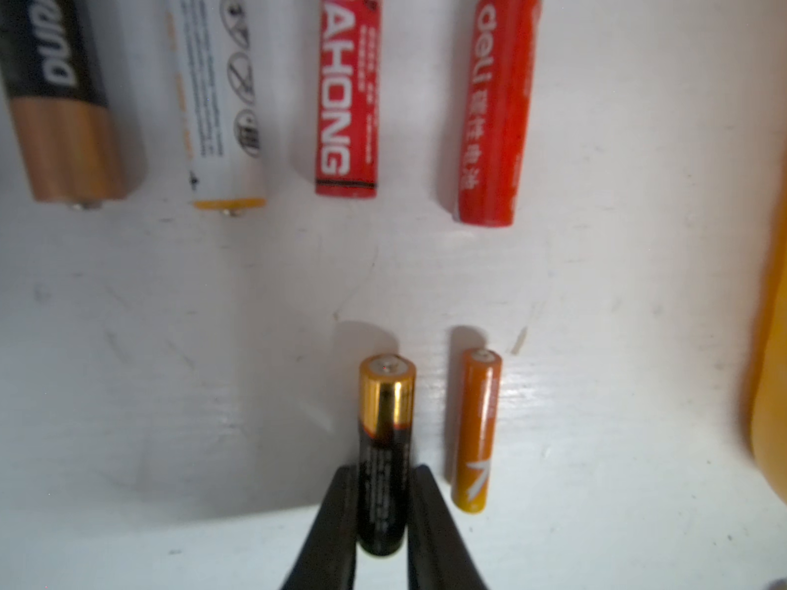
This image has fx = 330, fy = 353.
The real width of the black-and-copper battery near (387, 373) is roughly 1.2 centimeters.
The length of the black-and-copper battery near (387, 373) is about 4.8 centimeters.
Along the camera's viewing axis, the skinny orange battery near (480, 361) is 8.4 centimeters out.
The real-world distance between the skinny orange battery near (480, 361) and the black-and-copper battery near (387, 373) is approximately 2.4 centimeters.
